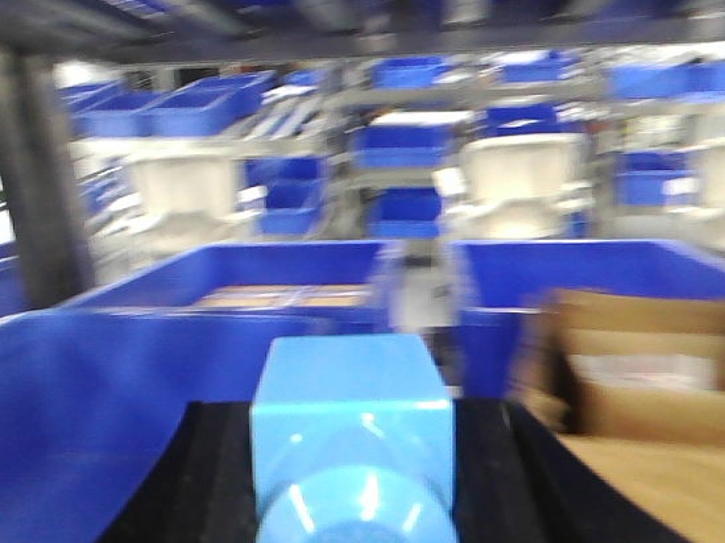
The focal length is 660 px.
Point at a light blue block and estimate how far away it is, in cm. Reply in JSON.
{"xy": [353, 414], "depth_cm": 10.0}
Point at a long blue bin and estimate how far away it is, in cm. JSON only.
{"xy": [505, 278], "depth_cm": 103.4}
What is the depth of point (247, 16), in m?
0.832
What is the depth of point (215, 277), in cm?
110.8
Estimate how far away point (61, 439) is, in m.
0.683
